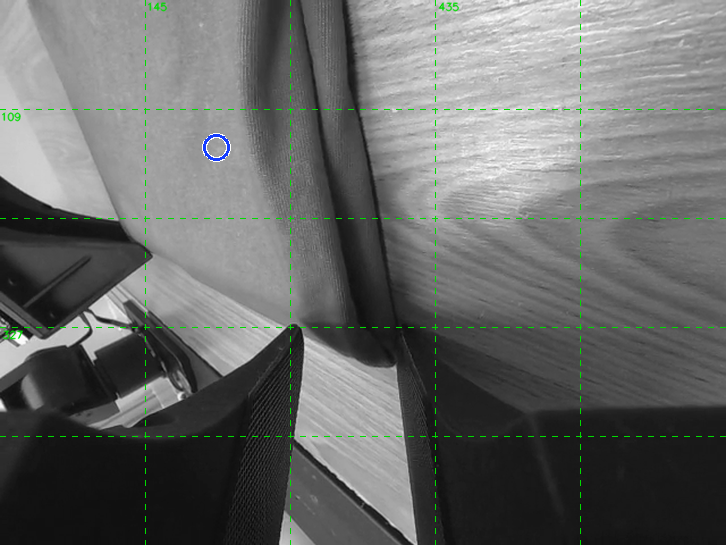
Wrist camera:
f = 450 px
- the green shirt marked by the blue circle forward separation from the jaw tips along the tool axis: 2 inches.
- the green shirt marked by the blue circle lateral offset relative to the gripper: 2 inches to the left.
